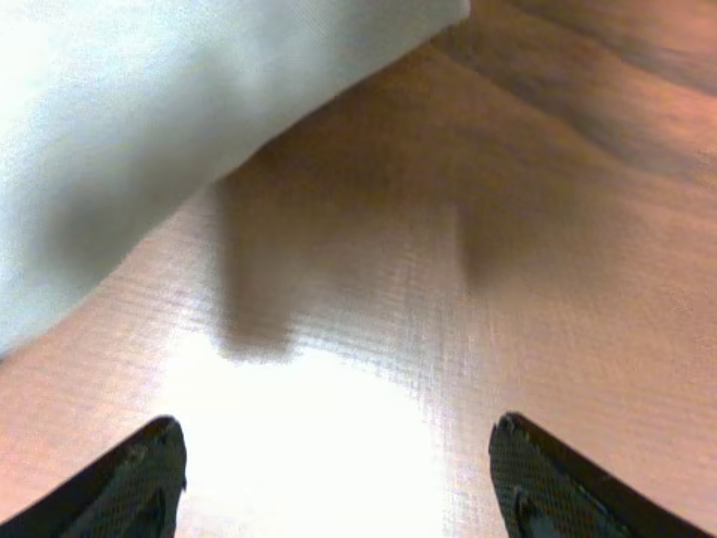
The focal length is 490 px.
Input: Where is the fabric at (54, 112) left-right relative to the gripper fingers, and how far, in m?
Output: 0.068 m left
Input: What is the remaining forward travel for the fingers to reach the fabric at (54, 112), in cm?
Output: 5.0 cm
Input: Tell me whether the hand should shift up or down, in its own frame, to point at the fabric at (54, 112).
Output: up
